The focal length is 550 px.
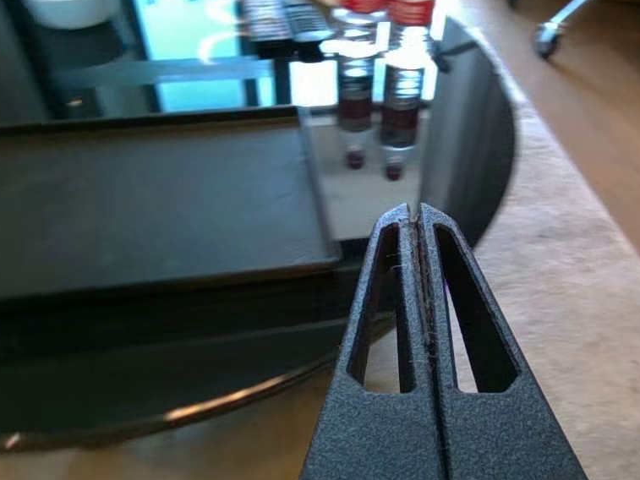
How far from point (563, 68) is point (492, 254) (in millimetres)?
871

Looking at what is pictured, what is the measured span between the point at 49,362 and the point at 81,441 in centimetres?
7.2

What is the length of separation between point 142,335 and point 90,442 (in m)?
0.086

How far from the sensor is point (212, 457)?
82.3 centimetres

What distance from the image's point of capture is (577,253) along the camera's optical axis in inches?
43.51

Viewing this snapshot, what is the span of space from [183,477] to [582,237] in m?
0.897

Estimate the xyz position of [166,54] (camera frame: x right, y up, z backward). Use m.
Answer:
(-0.204, 0.248, -0.763)

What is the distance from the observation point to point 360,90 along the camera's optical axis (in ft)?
2.307

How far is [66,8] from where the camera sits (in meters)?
0.787

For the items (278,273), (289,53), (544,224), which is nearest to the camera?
(278,273)

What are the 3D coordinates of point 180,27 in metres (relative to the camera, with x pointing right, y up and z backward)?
(-0.199, 0.305, -0.817)

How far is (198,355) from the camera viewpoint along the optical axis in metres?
0.429

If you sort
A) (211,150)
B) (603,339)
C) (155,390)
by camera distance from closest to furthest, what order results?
(155,390), (211,150), (603,339)

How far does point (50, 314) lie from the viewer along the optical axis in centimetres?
45.8

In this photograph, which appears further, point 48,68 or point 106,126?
point 48,68

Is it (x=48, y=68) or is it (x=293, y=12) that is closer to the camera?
(x=48, y=68)

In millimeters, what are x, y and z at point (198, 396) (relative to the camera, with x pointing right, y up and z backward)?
(-87, -114, -404)

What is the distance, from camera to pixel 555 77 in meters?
1.599

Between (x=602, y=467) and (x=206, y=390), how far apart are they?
685 mm

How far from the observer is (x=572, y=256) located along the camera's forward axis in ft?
3.601

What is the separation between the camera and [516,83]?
5.166 ft

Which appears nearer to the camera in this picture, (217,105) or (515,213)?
(217,105)

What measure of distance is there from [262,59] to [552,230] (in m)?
0.732
